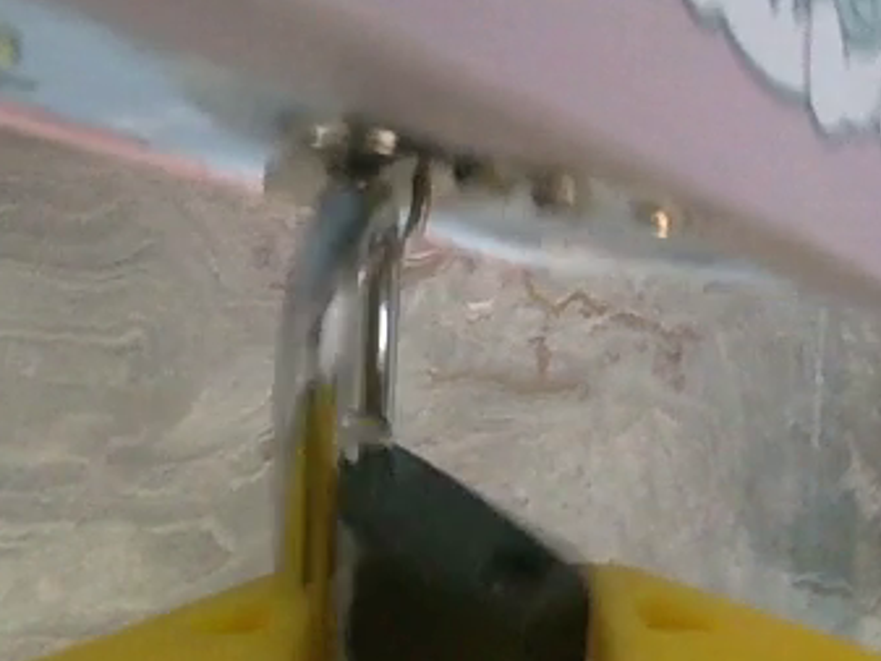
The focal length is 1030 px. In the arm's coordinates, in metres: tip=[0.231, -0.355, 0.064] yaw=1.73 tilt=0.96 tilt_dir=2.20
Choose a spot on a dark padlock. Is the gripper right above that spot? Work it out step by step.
Dark padlock: pixel (464, 617)
Spot straight below the gripper: (140, 515)
Gap right in the picture ≈ -0.009 m, ignoring height (the point only appears right of the landing spot because of the viewpoint)
Gap up in the picture ≈ 0.007 m, ignoring height (the point only appears below the landing spot because of the viewpoint)
Picture right, in the arm's axes = (cos(yaw), sin(yaw)) = (cos(1.73), sin(1.73)) = (-0.159, 0.987)
Picture up, in the arm's axes = (-sin(yaw), cos(yaw)) = (-0.987, -0.159)
Move = gap right * picture right + gap up * picture up = -0.009 * (-0.159, 0.987) + 0.007 * (-0.987, -0.159) = (-0.005, -0.010) m
New position = tip + move = (0.231, -0.355) + (-0.005, -0.010) = (0.226, -0.365) m
Length of the move = sqrt((-0.005)^2 + (-0.010)^2) = 0.011 m
Lined up (within 0.02 m)? 0.011 < 0.02, so yes
